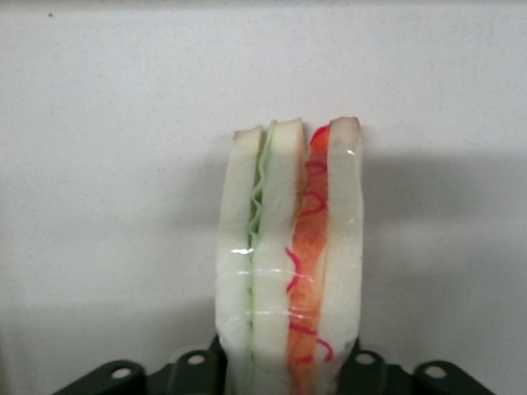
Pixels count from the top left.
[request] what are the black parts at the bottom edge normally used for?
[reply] gripping objects
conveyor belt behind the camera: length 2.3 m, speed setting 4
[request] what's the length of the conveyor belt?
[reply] 2.3 m
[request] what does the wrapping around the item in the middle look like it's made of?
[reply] It looks like thin, clear plastic film.
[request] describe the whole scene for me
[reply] A wrapped sandwich with layers of white bread stands upright between two black gripper fingers at the bottom of the view. It has a pale green layer on the left and an orange-red layer with pink strands on the right. Behind it is a plain, light grey surface with soft shadows.
